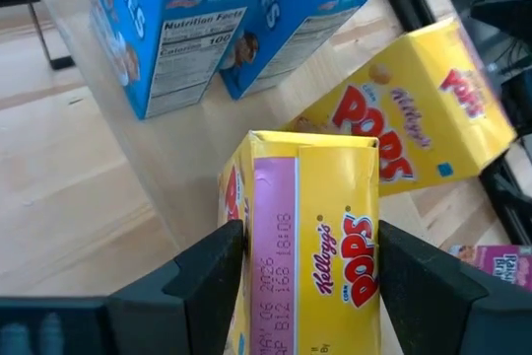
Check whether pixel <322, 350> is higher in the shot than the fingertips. No.
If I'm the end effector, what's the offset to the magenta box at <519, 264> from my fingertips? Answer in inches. Should be 12.0 in right, 7.6 in down and 10.3 in forward.
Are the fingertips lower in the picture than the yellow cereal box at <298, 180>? Yes.
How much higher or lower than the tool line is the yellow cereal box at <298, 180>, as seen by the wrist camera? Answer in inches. Target offset 0.9 in up.
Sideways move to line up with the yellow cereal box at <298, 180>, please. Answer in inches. For the yellow cereal box at <298, 180>: 0.2 in left.
